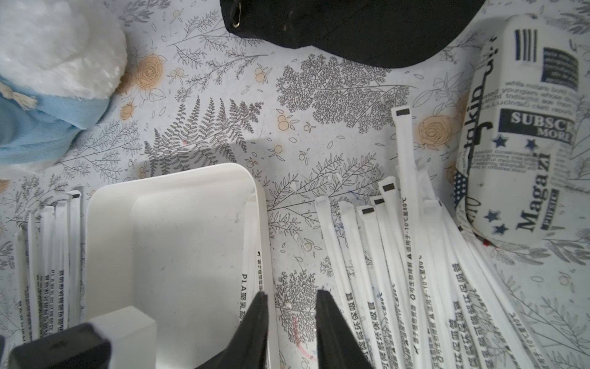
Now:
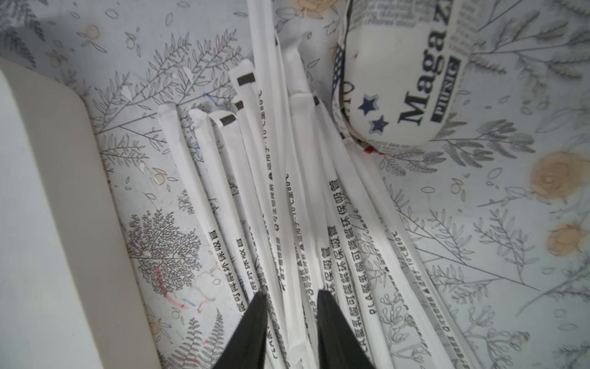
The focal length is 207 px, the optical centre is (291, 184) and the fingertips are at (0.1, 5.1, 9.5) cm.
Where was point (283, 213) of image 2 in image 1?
[418, 286]
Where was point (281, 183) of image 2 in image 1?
[417, 262]
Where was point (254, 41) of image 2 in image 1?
[401, 168]
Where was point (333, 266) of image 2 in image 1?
[459, 337]
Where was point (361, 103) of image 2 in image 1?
[486, 214]
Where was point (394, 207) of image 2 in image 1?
[507, 290]
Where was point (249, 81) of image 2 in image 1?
[391, 188]
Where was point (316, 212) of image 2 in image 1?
[443, 288]
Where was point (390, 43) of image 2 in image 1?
[508, 181]
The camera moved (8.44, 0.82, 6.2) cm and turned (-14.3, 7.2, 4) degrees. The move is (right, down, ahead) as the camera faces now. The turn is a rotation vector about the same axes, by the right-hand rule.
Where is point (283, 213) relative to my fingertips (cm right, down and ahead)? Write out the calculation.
In image 1: (418, 286)
Lens distortion: small
Corrected for the turn = (418, 286) rotated by (14.3, -7.2, -4) degrees = (381, 217)
Disparity in x = 381 - 283 = 98 px
Pixels from centre = 381 - 291 = 90 px
Depth = (focal length × move right - pixels from centre × move ahead) / disparity = (207 × 8.44 - 90 × 6.2) / 98 = (1747.08 - 558) / 98 = 1189.08 / 98 = 12.1 cm
Right of the camera = (x - centre x) × depth / focal length = (283 - 291) × 12.1 / 207 = -0.5 cm
Down from the camera = (y - centre y) × depth / focal length = (213 - 184) × 12.1 / 207 = 1.7 cm
Offset = (right, down, depth) - fingertips = (-0.5, 1.7, 12.1) - (0.1, 5.1, 9.5) = (-0.6, -3.4, 2.6) cm
Would the fingertips close on that exact spot? no
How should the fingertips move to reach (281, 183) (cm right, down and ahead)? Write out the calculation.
In image 1: (417, 262)
Lens distortion: small
Corrected for the turn = (417, 262) rotated by (14.3, -7.2, -4) degrees = (381, 197)
Disparity in x = 381 - 281 = 100 px
Pixels from centre = 381 - 291 = 90 px
Depth = (focal length × move right - pixels from centre × move ahead) / disparity = (207 × 8.44 - 90 × 6.2) / 100 = (1747.08 - 558) / 100 = 1189.08 / 100 = 11.9 cm
Right of the camera = (x - centre x) × depth / focal length = (281 - 291) × 11.9 / 207 = -0.6 cm
Down from the camera = (y - centre y) × depth / focal length = (183 - 184) × 11.9 / 207 = -0.1 cm
Offset = (right, down, depth) - fingertips = (-0.6, -0.1, 11.9) - (0.1, 5.1, 9.5) = (-0.7, -5.2, 2.4) cm
Would the fingertips close on that exact spot? no
